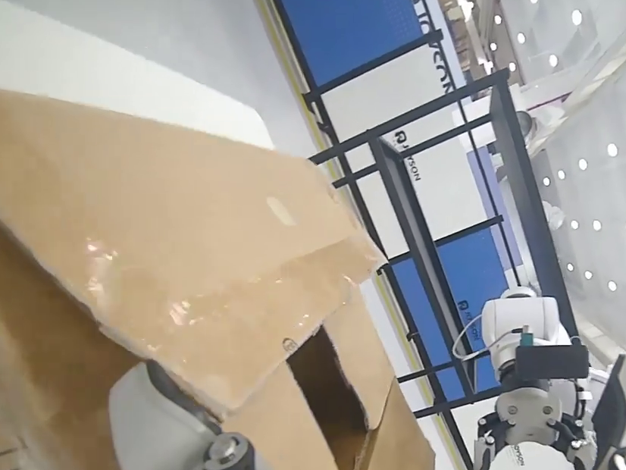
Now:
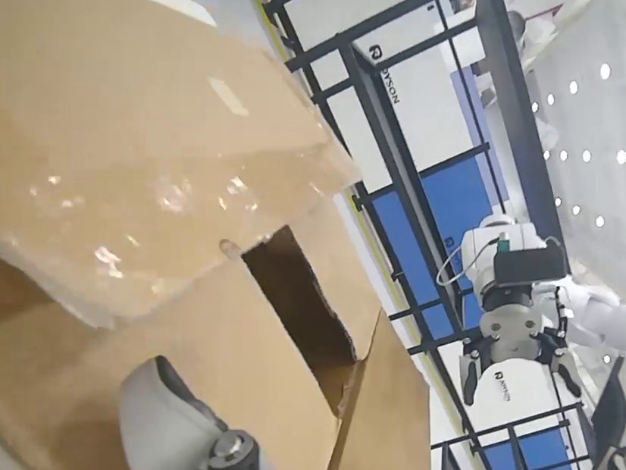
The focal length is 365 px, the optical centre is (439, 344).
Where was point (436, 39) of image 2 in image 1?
[455, 131]
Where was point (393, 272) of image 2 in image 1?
[409, 332]
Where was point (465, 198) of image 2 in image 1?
[479, 263]
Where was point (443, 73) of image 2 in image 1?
[460, 153]
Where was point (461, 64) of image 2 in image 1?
[476, 145]
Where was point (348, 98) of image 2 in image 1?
[374, 181]
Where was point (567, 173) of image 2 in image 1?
[578, 241]
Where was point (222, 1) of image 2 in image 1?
[267, 90]
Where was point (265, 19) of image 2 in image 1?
[304, 107]
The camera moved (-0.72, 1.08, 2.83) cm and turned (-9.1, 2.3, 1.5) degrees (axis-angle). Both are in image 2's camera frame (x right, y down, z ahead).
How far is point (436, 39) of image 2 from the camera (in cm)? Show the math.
In image 1: (455, 131)
Lens distortion: too large to triangulate
Depth ≈ 102.3 cm
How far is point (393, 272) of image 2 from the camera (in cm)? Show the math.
In image 1: (409, 332)
Lens distortion: small
Corrected for the turn = (409, 332) rotated by (9.1, -2.3, -1.5) degrees = (392, 274)
Shift in y = 274 − 272 = 2 px, too small to triangulate
Depth ≈ 329.2 cm
